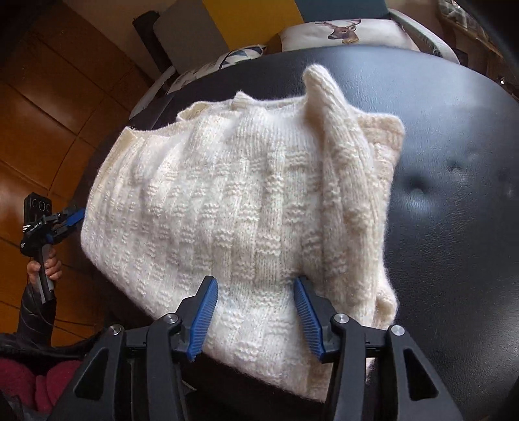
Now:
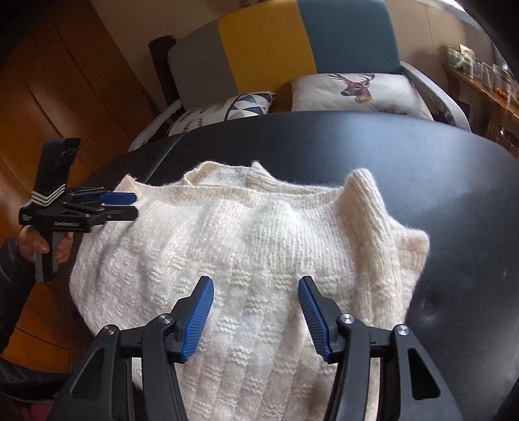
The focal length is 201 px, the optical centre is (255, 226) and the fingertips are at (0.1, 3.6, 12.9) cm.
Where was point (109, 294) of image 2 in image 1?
[116, 229]
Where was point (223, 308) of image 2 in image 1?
[205, 196]
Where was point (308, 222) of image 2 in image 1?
[283, 119]
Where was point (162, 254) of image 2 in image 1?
[157, 171]
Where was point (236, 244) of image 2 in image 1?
[218, 147]
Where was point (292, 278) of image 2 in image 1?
[265, 158]
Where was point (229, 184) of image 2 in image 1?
[217, 112]
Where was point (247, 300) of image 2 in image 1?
[226, 185]
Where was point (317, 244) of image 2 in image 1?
[288, 130]
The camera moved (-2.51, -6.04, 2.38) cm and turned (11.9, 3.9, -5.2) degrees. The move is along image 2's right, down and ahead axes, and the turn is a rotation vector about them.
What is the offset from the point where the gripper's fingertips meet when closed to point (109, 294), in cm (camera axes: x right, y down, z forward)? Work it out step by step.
Match in image 1: (116, 229)
Lens distortion: too large to triangulate
Estimated depth ≈ 18.0 cm
Right of the camera ≈ -17.2 cm
Down from the camera ≈ 8.0 cm
Offset = (right, down, depth) − fingertips = (-17.2, 8.0, 18.0) − (0.1, 3.6, 12.9) = (-17.3, 4.4, 5.1) cm
Between the fingers? no
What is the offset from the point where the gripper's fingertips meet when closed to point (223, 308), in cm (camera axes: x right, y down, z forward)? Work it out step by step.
Match in image 1: (205, 196)
Lens distortion: too large to triangulate
Estimated depth ≈ 13.2 cm
Right of the camera ≈ -2.2 cm
Down from the camera ≈ 5.8 cm
Offset = (right, down, depth) − fingertips = (-2.2, 5.8, 13.2) − (0.1, 3.6, 12.9) = (-2.3, 2.2, 0.3) cm
Between the fingers? no
